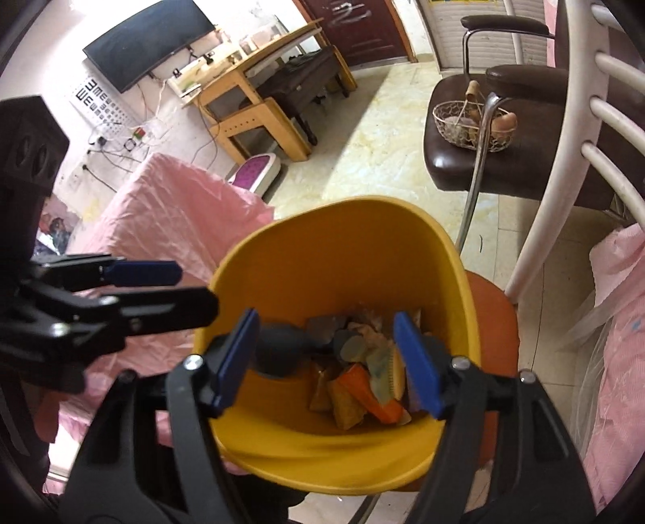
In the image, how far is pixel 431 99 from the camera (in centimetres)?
57.6

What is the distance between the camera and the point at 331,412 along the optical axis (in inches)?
10.83

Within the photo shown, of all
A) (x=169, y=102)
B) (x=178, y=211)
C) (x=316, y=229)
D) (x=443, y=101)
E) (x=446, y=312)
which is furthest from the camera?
(x=169, y=102)

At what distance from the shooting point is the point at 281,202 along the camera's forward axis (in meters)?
1.352

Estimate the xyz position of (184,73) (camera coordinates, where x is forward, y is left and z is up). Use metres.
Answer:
(1.156, 0.990, 1.253)

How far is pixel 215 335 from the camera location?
20.6 centimetres

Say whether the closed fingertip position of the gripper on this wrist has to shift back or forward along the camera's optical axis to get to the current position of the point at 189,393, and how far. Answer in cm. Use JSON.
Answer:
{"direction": "back", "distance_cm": 7.1}

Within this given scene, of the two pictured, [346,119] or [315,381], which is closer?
[315,381]

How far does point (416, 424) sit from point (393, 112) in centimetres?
164.1

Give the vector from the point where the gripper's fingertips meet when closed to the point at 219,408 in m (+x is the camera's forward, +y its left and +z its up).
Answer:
(-0.069, 0.034, -0.011)

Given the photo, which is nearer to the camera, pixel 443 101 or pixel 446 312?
pixel 446 312

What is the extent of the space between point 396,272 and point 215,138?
1.795 meters

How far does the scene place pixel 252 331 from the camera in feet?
0.336

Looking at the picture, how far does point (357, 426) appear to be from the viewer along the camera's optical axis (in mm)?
257

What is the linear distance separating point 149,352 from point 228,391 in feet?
0.599

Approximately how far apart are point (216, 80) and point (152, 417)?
1.562 meters

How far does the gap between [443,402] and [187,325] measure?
0.322 ft

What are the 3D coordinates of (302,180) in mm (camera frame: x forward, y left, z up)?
(1369, 140, 418)

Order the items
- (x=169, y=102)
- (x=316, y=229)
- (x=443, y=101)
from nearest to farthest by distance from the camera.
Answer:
(x=316, y=229)
(x=443, y=101)
(x=169, y=102)

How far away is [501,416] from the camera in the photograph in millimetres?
57

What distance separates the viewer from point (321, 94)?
1.801 m

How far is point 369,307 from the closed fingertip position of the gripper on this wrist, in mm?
218

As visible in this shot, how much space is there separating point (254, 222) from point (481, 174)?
43.8cm

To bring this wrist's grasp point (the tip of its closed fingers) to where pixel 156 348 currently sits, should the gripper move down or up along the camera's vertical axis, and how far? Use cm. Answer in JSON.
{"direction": "down", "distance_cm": 5.7}

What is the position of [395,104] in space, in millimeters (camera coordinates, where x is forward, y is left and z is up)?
(1419, -465, 1014)

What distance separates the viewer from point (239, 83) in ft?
3.499

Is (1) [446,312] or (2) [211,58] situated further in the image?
(2) [211,58]
